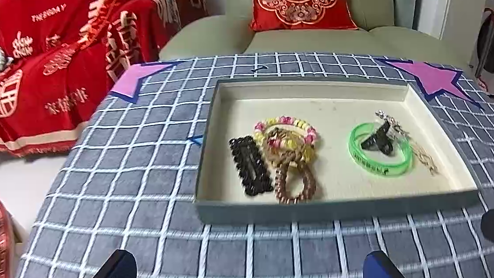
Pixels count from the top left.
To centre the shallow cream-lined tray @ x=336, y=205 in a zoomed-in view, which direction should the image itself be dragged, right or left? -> left
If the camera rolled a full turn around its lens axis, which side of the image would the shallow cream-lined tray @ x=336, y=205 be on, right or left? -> right
